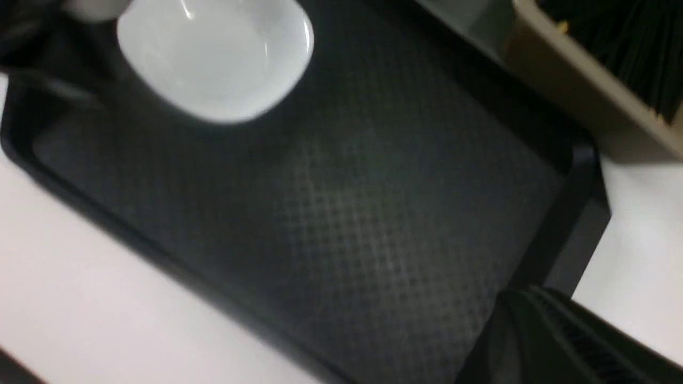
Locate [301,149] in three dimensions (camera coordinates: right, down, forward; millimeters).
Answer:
(-39, -41, 378)

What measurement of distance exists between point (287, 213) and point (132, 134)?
0.126 m

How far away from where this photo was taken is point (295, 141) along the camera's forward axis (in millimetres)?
379

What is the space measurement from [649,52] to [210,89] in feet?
1.267

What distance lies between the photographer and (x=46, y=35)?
216 millimetres

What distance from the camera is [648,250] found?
0.420 meters

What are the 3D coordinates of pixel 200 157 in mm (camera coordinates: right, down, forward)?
(-112, -32, 361)

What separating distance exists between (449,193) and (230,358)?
0.208 m

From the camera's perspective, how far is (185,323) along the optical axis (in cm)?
33.3

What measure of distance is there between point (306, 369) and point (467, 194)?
0.611 ft

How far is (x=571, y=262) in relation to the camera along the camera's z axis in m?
0.370

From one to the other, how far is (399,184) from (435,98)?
0.280ft

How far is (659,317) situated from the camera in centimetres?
40.6

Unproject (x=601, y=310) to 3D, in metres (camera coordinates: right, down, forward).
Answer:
(0.204, 0.090, 0.397)

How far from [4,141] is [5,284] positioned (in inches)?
3.83

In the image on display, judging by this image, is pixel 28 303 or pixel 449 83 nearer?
pixel 28 303

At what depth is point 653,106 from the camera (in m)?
0.418

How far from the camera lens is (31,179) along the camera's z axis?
0.334 metres

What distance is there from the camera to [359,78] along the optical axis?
0.403 metres
